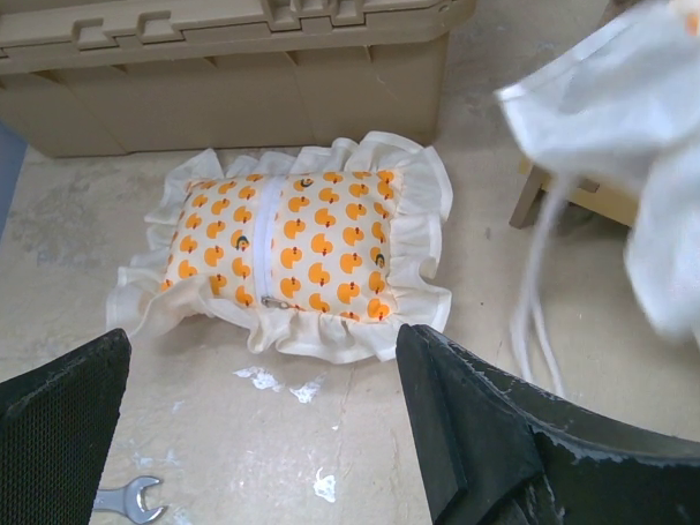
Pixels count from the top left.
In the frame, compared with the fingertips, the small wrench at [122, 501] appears lower.
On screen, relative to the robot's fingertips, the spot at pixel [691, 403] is lower.
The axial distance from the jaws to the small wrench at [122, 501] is 0.028 m.
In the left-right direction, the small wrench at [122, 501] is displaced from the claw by 0.126 m left.
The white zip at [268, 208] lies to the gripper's left.
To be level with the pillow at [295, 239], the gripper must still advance 0.171 m.
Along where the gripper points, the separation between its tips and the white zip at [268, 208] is 0.200 m.
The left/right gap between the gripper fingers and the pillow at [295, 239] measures 0.007 m right.
